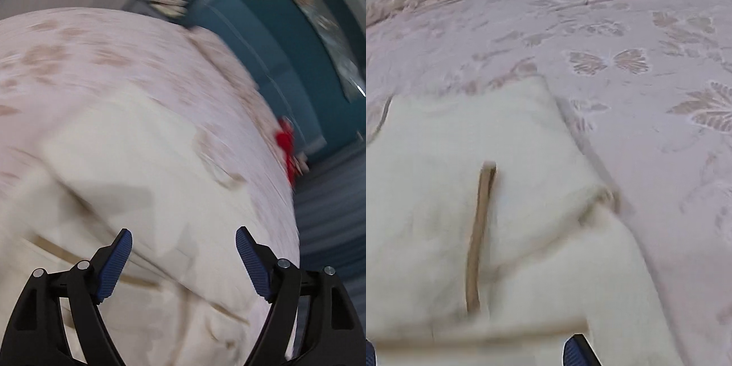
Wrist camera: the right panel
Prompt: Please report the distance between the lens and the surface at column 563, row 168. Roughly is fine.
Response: Looks like 26 cm.

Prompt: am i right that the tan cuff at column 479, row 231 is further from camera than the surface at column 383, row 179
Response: no

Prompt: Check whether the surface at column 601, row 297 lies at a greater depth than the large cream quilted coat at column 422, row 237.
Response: no

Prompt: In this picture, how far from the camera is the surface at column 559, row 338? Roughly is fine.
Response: Its depth is about 17 cm.

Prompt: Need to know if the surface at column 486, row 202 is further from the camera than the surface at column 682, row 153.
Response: no

